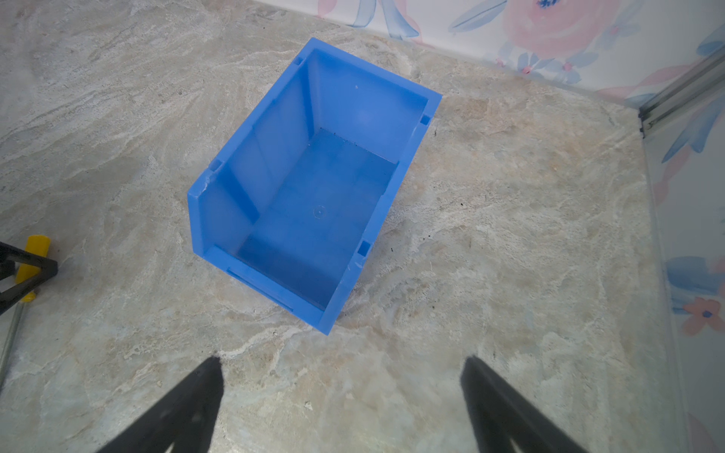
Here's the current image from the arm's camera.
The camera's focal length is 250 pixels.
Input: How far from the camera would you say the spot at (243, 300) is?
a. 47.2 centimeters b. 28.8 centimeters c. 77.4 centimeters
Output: b
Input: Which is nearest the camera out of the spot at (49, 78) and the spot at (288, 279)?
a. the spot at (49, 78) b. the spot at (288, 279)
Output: b
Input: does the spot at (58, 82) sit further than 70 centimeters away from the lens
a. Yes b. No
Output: b
